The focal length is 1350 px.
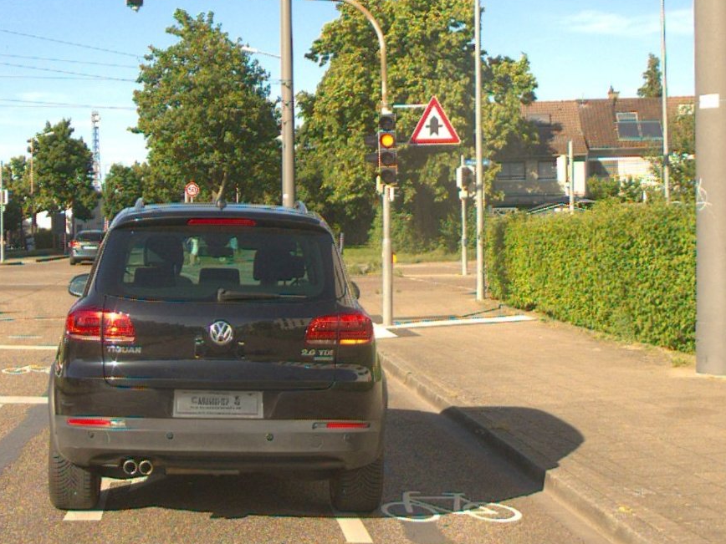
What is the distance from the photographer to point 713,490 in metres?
7.72

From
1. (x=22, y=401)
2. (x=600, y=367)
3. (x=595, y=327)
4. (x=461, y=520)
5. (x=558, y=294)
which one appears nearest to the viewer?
(x=461, y=520)

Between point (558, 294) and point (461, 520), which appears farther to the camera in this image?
point (558, 294)

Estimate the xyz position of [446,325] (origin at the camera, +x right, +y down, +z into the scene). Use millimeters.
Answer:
(1295, 792, 21331)

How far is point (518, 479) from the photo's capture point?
344 inches

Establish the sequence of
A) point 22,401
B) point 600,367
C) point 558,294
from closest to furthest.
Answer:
point 22,401
point 600,367
point 558,294

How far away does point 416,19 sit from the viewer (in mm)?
51884

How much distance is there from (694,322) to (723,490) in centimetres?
778

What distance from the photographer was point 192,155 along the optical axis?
7120 centimetres

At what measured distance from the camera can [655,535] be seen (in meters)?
6.68

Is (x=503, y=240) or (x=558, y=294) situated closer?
(x=558, y=294)

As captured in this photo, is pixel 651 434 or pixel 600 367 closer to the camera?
pixel 651 434

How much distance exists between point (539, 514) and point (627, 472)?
34.2 inches

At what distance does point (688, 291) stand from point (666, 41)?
67.5 feet

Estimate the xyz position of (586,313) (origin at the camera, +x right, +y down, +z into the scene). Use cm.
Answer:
(313, 55, 1933)

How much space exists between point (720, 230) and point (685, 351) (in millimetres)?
2409

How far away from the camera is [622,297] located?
17.3 meters

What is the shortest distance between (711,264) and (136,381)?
7959 millimetres

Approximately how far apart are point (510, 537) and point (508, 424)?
10.9 ft

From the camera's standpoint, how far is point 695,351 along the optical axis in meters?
15.3

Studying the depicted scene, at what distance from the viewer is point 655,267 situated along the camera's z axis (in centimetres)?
1628

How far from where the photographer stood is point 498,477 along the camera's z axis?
8788mm

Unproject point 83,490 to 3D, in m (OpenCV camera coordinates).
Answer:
(-1.49, 1.12, 7.17)
